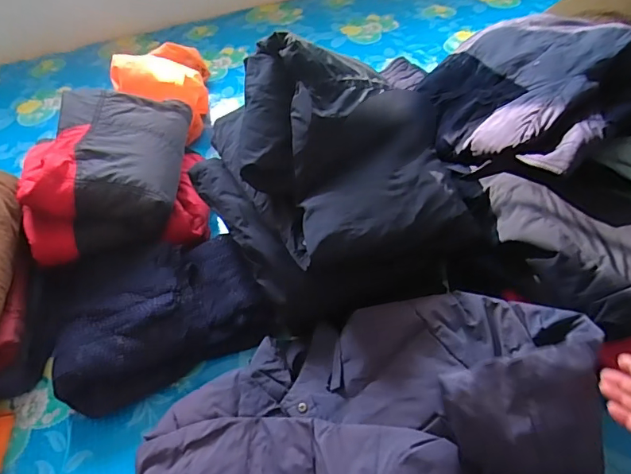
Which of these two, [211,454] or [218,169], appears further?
[218,169]

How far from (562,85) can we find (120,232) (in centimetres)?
77.2

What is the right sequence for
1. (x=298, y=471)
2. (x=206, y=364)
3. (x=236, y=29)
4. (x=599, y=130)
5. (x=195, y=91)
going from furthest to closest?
(x=236, y=29), (x=195, y=91), (x=206, y=364), (x=599, y=130), (x=298, y=471)

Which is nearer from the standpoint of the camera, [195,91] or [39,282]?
[39,282]

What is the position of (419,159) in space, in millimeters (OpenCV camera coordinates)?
(168, -125, 769)

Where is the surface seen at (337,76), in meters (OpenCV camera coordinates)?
(0.036, -0.262, 0.776)

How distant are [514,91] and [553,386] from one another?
0.489 meters

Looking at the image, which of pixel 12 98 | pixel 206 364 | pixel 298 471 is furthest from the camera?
pixel 12 98

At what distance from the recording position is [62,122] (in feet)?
2.993

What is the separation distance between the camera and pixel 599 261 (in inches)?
25.62

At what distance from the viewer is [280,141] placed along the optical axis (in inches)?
28.49

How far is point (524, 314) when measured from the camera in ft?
2.229

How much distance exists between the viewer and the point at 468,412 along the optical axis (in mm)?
553

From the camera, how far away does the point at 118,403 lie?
0.751 meters

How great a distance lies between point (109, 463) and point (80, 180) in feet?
1.512

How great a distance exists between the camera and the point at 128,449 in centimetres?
72.5

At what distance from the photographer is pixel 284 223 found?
71.0cm

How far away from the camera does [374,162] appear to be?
73.2 centimetres

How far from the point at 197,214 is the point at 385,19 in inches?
39.68

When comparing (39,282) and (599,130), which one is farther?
(39,282)

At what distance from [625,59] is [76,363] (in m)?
0.953

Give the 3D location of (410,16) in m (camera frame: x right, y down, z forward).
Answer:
(0.307, -0.714, 1.535)

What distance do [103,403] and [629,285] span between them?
78.0 cm
